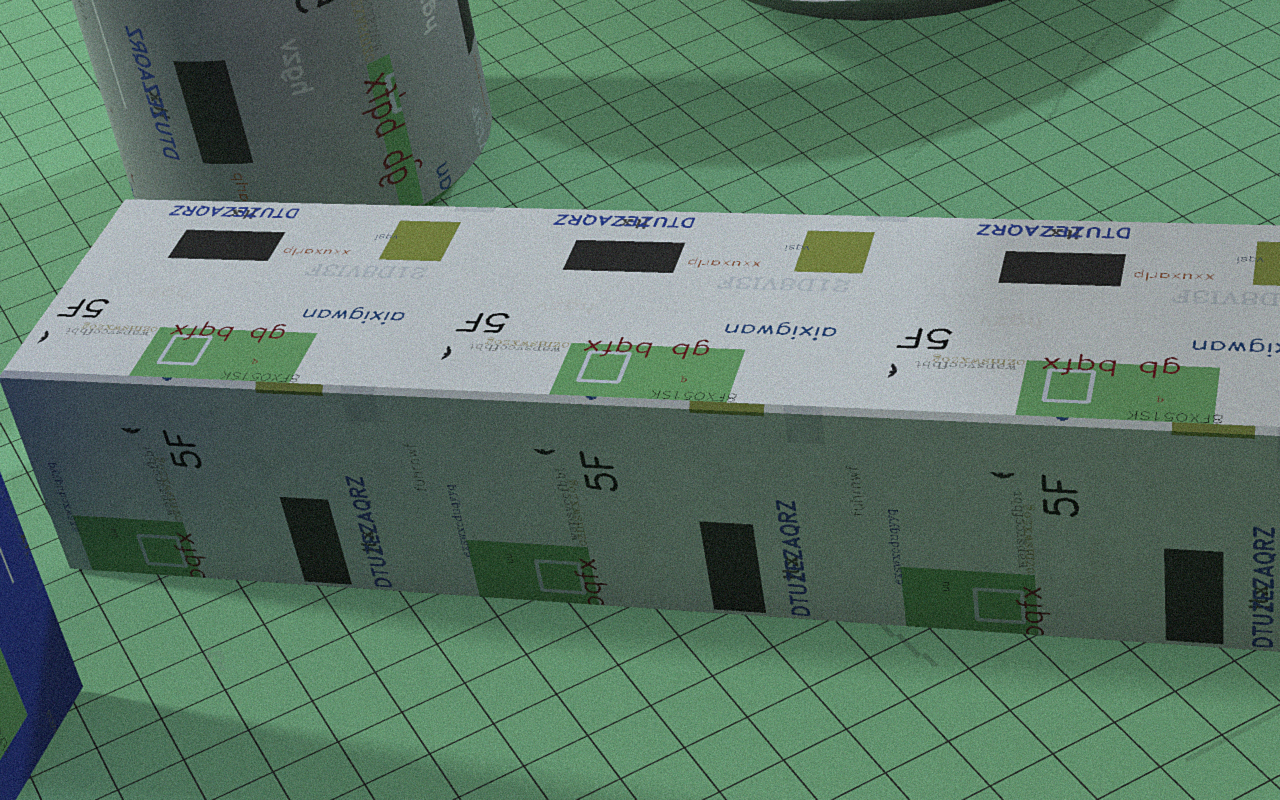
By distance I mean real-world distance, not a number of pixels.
I want to know how far the spot at [700, 207] is from the spot at [1175, 232]. No need to be exact.

Around 11 cm.

What depth does the camera see the spot at [219, 451] at? No need to be exact.

The camera is 36 cm from the spot at [219, 451].

10 cm: is the spot at [1035, 517] farther than that from the camera? (yes/no)

Yes.

What depth does the camera see the spot at [589, 182] at? No need to be exact.

Looks like 45 cm.

